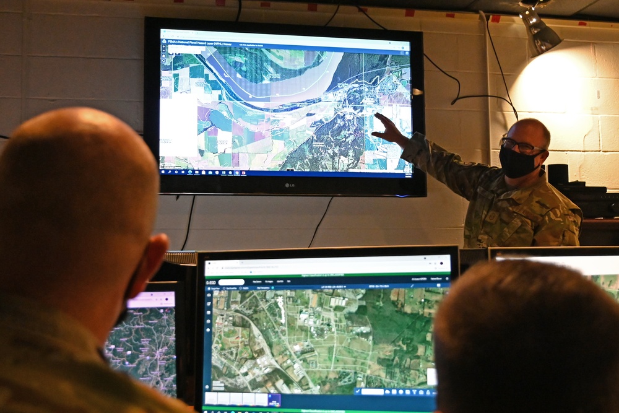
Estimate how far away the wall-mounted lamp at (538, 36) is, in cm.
304.5
